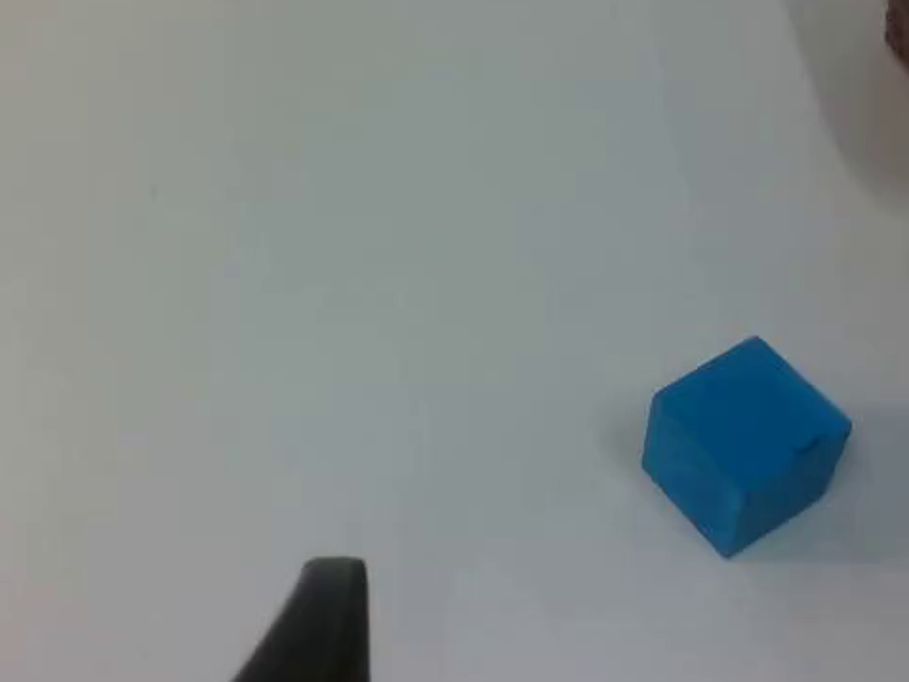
the bare white bench @ [260, 218] camera distance = 554 millimetres
Distance (the blue cube @ [746, 442], the bare white bench @ [260, 218]) = 255 millimetres
the blue cube @ [746, 442] aperture needed = 66 millimetres
